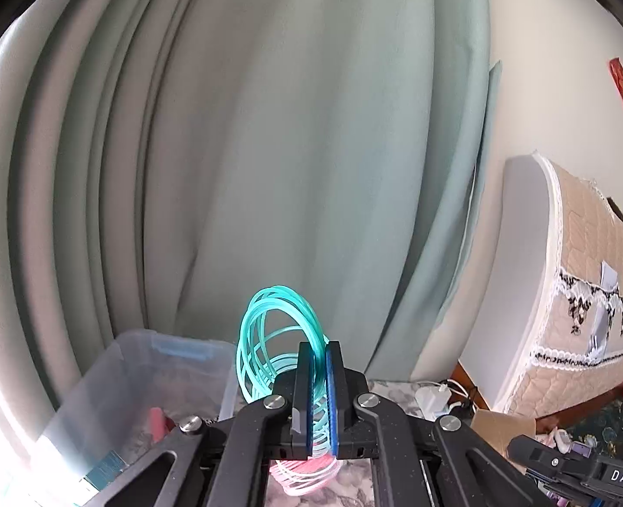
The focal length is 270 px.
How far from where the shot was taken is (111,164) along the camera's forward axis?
0.326 metres

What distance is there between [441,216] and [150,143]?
1.668ft

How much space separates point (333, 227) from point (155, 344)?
35.1 cm

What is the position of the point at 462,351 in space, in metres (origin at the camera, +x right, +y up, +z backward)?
(0.360, -0.224, -0.529)

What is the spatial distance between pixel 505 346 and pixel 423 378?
260 mm

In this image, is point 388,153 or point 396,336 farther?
point 396,336

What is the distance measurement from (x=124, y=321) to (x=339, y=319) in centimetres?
42.6

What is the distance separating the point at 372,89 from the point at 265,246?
31.0cm

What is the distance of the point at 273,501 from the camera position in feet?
0.827

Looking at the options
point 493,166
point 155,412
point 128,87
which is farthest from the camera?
point 493,166

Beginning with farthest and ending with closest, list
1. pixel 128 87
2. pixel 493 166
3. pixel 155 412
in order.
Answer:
pixel 493 166, pixel 155 412, pixel 128 87

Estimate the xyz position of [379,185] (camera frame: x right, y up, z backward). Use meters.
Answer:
(0.105, 0.107, -0.394)

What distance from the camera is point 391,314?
0.486m

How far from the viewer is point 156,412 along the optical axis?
353mm

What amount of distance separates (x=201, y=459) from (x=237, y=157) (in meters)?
0.393

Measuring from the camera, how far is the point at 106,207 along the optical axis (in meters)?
0.345

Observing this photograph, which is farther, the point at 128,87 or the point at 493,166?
the point at 493,166

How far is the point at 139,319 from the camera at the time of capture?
0.438m

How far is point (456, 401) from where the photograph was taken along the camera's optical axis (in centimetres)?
44.2

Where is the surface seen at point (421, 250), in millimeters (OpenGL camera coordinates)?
(194, 8, -443)

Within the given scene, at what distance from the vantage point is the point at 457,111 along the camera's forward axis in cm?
36.8

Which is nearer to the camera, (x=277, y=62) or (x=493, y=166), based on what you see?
(x=277, y=62)

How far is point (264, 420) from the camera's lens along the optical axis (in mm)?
68
